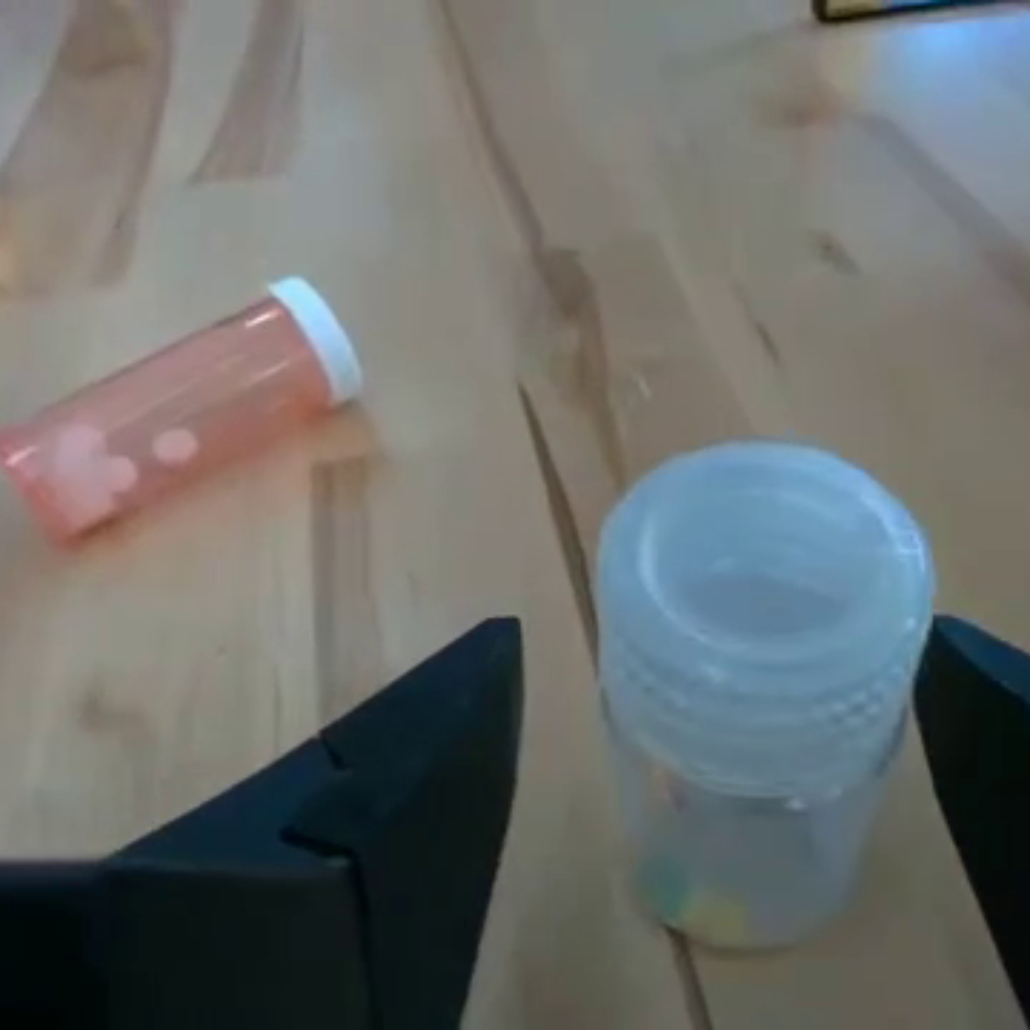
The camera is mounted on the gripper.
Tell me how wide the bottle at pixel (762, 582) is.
The bottle at pixel (762, 582): about 3.2 centimeters.
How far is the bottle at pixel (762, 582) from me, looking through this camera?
Somewhere near 9.8 centimeters.
